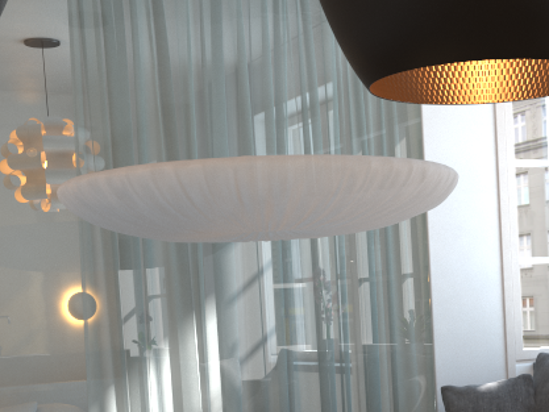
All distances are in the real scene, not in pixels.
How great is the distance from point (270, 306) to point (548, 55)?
177 inches

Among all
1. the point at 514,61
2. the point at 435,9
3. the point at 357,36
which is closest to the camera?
the point at 435,9

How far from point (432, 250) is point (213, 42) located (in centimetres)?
150

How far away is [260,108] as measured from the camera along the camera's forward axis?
5779mm

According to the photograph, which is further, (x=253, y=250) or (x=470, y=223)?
(x=470, y=223)

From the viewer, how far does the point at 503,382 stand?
18.5 ft

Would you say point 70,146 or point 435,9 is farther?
point 70,146

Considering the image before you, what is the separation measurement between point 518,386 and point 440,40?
4.57m

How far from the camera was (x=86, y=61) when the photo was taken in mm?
5480

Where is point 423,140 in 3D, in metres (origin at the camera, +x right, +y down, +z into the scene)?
(0.77, -0.34, 6.12)

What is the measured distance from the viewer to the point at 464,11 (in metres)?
1.23

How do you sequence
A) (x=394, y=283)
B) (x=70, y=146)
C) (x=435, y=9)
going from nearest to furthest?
(x=435, y=9) → (x=70, y=146) → (x=394, y=283)

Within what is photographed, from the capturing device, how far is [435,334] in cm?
603

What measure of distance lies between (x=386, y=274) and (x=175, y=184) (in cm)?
233

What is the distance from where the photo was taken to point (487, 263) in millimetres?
6199

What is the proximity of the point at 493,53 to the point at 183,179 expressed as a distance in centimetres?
261

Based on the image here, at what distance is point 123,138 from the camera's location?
18.1ft

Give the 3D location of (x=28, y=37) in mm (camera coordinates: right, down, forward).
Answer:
(-1040, -699, 5395)

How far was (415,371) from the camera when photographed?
596cm

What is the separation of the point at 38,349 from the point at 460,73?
3.99 meters

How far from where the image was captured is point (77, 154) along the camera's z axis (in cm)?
542

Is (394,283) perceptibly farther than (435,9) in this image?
Yes

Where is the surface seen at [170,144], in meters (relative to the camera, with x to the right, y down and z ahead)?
(-0.47, -0.27, 5.59)
